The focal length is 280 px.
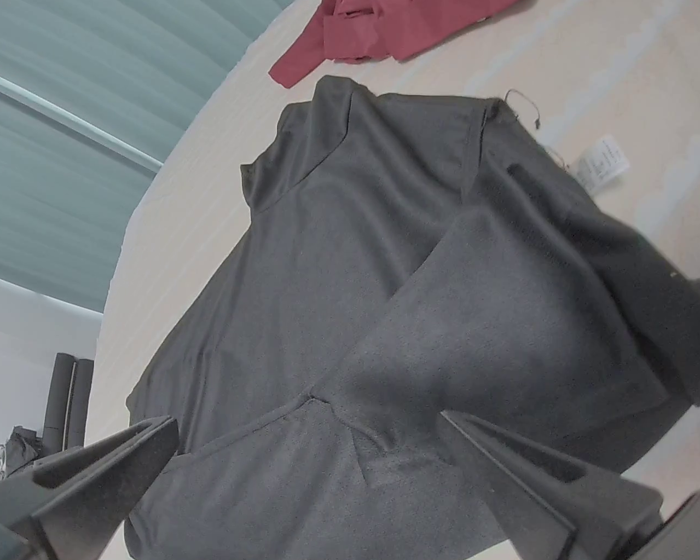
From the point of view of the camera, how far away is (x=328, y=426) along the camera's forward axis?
6.25 inches

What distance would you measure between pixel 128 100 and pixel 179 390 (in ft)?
5.044

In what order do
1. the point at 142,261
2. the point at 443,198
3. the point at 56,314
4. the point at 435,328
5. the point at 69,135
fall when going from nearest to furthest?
the point at 435,328 → the point at 443,198 → the point at 142,261 → the point at 69,135 → the point at 56,314

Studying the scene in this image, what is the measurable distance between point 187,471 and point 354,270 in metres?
0.253

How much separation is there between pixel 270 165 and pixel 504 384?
307 mm

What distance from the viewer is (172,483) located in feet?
0.738

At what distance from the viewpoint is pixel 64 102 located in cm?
81.6

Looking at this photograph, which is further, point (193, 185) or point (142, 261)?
point (142, 261)

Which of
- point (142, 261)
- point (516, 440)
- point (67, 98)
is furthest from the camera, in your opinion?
point (67, 98)

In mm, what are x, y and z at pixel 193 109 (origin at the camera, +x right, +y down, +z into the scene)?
(-779, -893, 1184)

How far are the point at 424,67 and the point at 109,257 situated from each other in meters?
2.271

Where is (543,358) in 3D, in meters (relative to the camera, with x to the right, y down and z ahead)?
(0.080, 0.031, 0.105)

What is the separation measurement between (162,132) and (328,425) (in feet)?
5.460

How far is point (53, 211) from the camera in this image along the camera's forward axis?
45.86 inches

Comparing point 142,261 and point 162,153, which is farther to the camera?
point 162,153

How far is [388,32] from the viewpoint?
224 mm

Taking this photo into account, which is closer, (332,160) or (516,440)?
(516,440)

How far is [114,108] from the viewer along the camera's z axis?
3.223 feet

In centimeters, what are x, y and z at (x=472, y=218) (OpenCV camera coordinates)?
(6.7, -3.2, 14.8)

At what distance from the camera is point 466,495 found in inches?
4.11

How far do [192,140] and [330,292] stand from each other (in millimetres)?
923

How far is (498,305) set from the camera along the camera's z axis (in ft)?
0.414

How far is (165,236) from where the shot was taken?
0.561 metres
